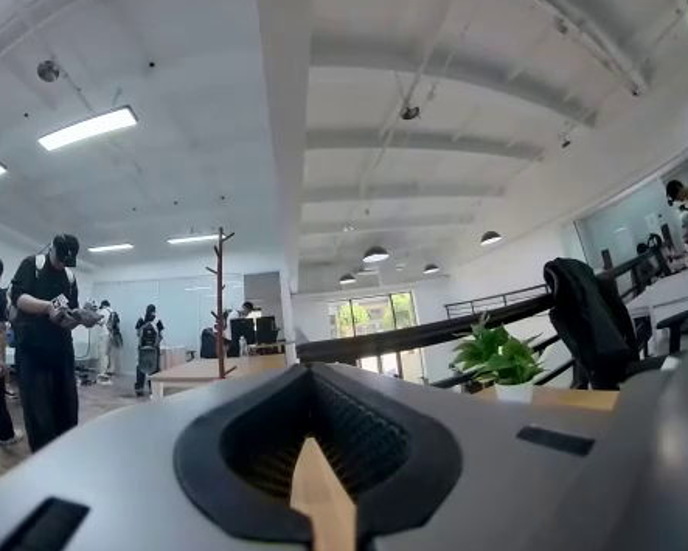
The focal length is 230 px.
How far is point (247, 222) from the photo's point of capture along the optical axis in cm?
563.3

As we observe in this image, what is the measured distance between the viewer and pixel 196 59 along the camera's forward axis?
5.131 ft

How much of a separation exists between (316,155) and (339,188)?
1263 mm

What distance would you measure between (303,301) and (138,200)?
15.341 ft

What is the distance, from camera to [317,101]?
8.632 feet

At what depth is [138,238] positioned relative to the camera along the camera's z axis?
490.2 centimetres

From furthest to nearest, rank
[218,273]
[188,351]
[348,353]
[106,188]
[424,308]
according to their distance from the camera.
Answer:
[424,308]
[188,351]
[106,188]
[218,273]
[348,353]

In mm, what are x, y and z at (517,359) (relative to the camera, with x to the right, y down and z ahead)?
(456, 223, 548)

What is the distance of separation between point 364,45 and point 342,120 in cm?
122.1

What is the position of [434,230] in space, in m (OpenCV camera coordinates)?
(2.821, -1.359, 7.132)

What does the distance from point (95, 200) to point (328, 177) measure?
5.01 metres

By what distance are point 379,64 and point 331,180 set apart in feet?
8.65

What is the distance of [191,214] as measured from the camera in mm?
4650

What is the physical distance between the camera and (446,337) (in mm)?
894

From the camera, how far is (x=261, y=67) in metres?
1.92

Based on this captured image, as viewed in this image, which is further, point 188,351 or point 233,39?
point 188,351

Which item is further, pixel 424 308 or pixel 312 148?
pixel 424 308

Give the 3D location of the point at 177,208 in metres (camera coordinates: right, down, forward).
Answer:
(-3.659, -1.447, 4.284)

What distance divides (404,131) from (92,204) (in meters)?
6.40

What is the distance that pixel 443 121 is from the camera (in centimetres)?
331.9

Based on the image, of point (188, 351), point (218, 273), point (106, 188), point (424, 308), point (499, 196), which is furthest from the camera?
point (424, 308)

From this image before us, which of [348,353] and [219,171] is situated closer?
[348,353]

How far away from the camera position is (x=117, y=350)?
4317 millimetres
